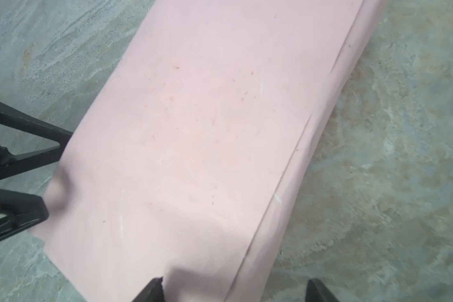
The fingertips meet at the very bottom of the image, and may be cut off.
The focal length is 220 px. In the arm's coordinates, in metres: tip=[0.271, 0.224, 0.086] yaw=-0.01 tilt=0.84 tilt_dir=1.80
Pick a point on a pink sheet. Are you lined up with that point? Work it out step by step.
Pink sheet: at (173, 188)
Where the gripper would land if it went straight down: (232, 291)
Error right in the picture ≈ -0.030 m
Error up in the picture ≈ 0.045 m
Picture right, in the arm's axes = (cos(yaw), sin(yaw)) = (cos(-0.01), sin(-0.01)) = (1.000, -0.010)
Picture up, in the arm's axes = (-sin(yaw), cos(yaw)) = (0.010, 1.000)
Move = error right × picture right + error up × picture up = -0.030 × (1.000, -0.010) + 0.045 × (0.010, 1.000) = (-0.030, 0.045) m
New position = tip + move = (0.271, 0.224) + (-0.030, 0.045) = (0.241, 0.269) m
Length of the move = √((-0.030)² + 0.045²) = 0.054 m
Lined up (within 0.02 m)? 0.054 ≥ 0.02, so no
